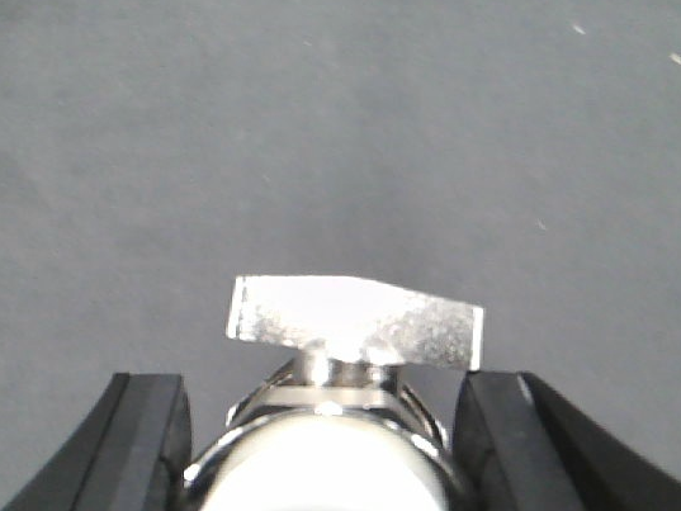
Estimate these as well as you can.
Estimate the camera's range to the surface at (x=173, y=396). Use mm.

100 millimetres

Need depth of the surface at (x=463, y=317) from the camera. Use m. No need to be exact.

0.12 metres

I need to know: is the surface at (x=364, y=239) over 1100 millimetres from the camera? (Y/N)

N

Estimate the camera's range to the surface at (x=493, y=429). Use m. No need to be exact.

0.10 metres

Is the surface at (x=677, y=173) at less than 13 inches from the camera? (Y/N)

N

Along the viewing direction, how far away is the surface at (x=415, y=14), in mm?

636 millimetres

